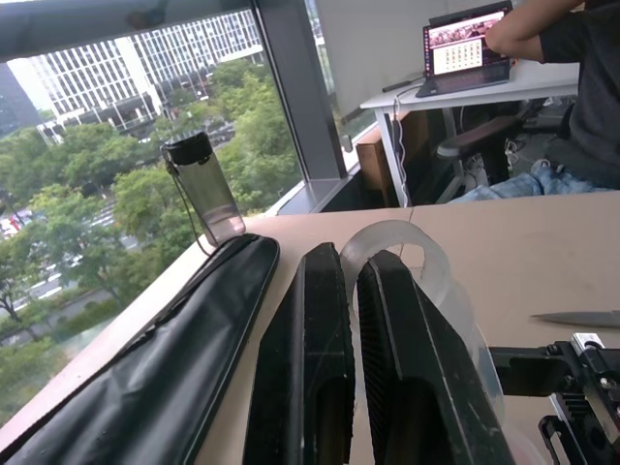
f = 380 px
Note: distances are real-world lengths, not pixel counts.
[INFO] pixel (109, 338) ↔ pixel (145, 336) distance: 3.4 inches
[INFO] laptop (x, y): (466, 48)
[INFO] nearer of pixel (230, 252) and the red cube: red cube not visible
[INFO] person position in the image: (603, 97)
